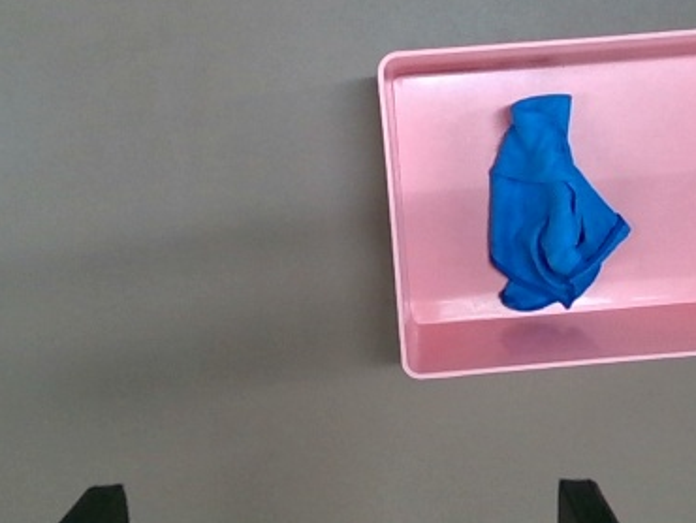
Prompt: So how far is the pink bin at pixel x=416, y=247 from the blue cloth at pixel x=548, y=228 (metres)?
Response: ~0.116 metres

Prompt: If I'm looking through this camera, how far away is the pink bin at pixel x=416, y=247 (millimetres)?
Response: ~633 millimetres

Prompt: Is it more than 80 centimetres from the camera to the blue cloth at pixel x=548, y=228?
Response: No

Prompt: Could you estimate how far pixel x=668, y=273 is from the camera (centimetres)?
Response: ~62.5 centimetres

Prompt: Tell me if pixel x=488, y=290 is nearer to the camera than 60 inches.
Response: Yes

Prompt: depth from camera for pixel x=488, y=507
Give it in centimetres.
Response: ~68.3 centimetres

